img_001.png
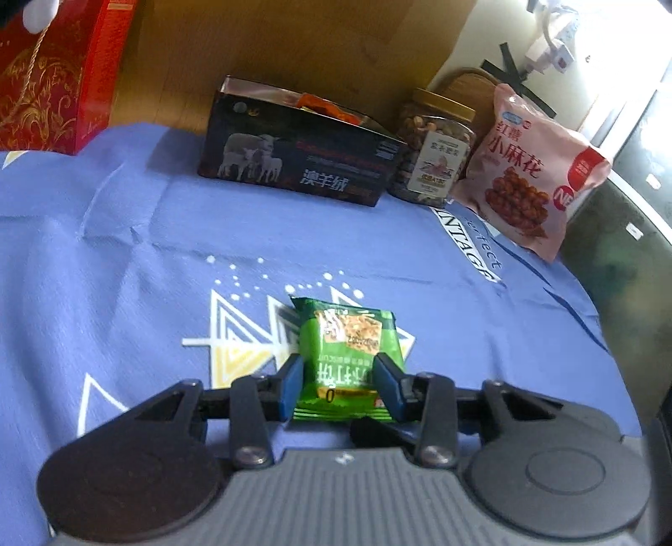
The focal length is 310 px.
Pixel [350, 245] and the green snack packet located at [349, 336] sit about thirteen centimetres from each other.
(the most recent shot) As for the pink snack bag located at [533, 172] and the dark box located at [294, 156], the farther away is the pink snack bag.
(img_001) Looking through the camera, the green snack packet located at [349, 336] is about sixteen centimetres away.
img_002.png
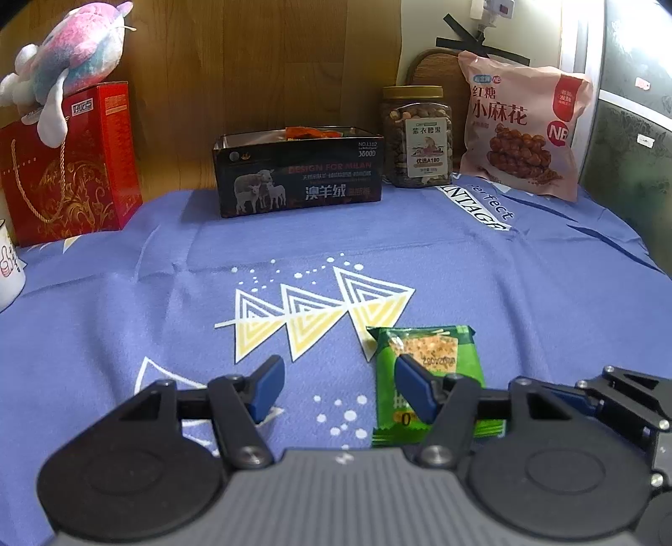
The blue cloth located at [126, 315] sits twenty centimetres from the camera.
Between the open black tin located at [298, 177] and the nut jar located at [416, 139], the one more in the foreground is the open black tin.
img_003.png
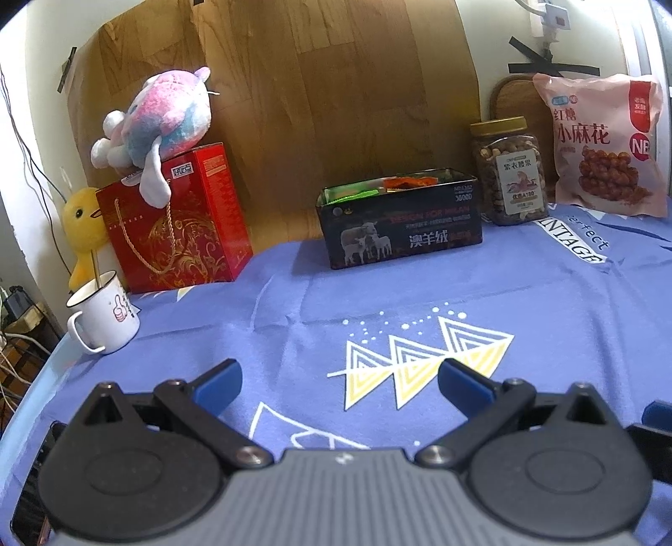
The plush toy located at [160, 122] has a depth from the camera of thirty-one centimetres.
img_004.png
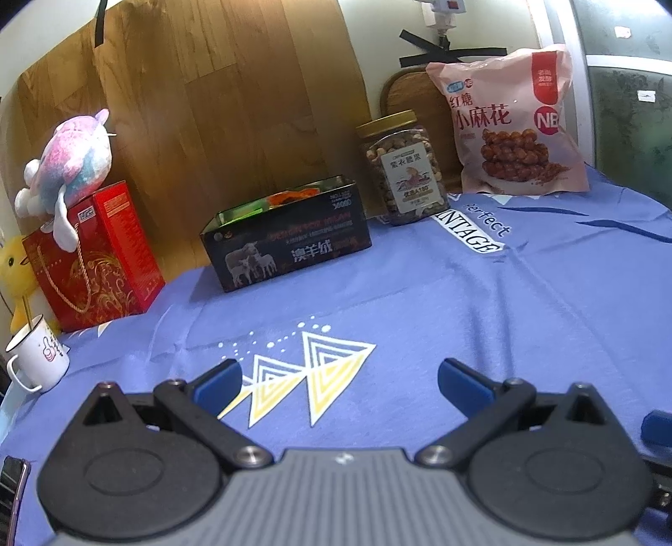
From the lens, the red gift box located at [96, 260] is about thirty-six centimetres away.
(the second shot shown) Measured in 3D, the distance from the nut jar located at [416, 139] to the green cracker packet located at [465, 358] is thirty-four centimetres.
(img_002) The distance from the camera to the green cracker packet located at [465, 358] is seventeen centimetres.
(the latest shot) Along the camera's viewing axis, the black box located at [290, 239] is thirty-eight centimetres out.
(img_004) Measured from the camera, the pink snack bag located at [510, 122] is thirty-six centimetres away.
